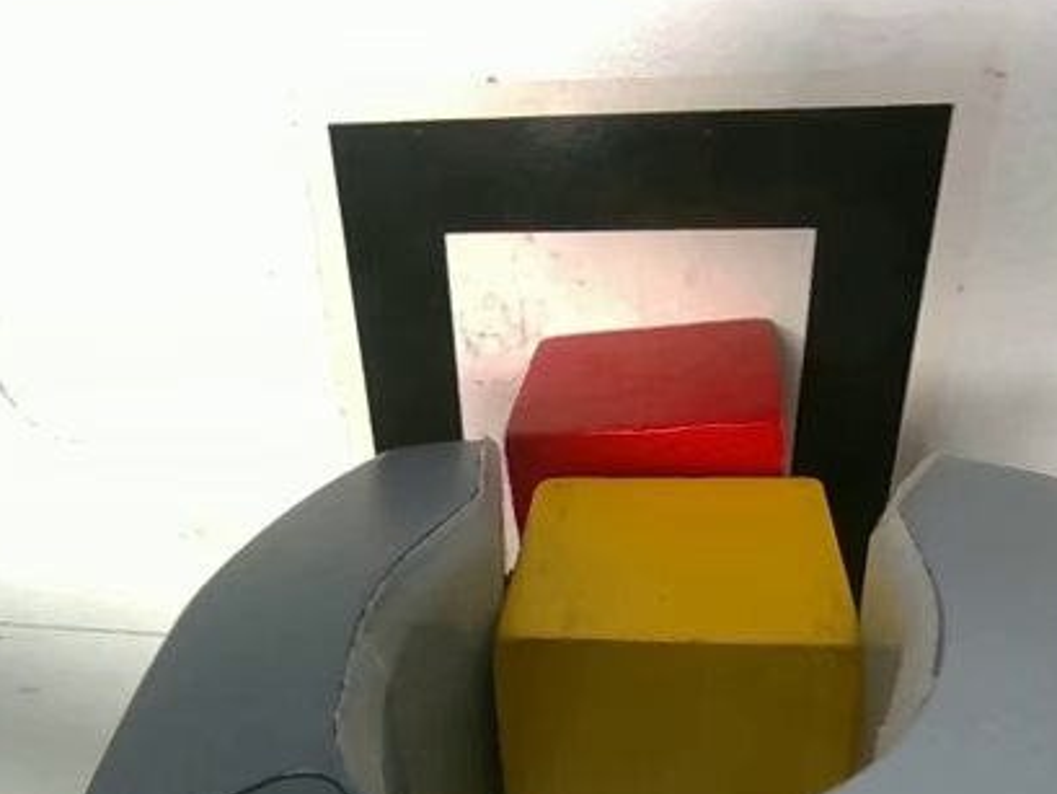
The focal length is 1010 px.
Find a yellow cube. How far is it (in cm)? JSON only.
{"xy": [678, 632], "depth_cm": 11.0}
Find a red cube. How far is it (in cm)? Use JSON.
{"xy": [644, 402], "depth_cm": 14.8}
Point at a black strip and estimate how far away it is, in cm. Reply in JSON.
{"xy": [851, 174], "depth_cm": 15.7}
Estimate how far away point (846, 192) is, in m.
0.159
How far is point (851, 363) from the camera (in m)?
0.174
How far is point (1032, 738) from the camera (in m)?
0.068
